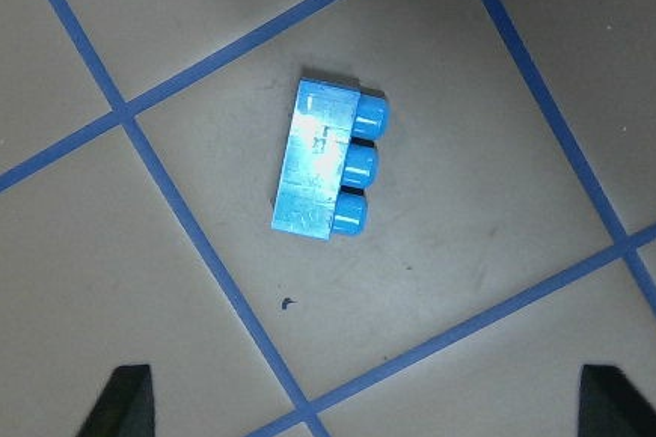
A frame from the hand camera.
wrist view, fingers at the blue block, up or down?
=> Up.
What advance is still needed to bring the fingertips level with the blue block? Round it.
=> 0.27 m.
